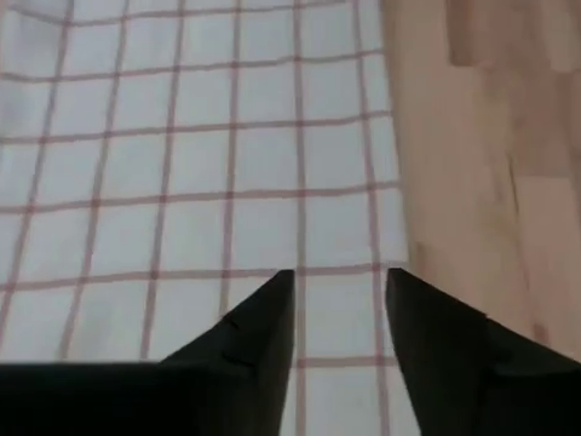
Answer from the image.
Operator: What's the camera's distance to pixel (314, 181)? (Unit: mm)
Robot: 326 millimetres
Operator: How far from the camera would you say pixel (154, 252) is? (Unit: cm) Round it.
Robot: 32 centimetres
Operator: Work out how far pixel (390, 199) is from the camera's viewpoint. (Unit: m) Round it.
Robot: 0.31 metres
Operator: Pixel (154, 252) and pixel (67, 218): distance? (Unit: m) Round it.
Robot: 0.08 metres
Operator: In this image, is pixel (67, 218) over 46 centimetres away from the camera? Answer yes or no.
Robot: No
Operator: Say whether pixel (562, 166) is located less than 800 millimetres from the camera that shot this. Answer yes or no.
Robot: Yes
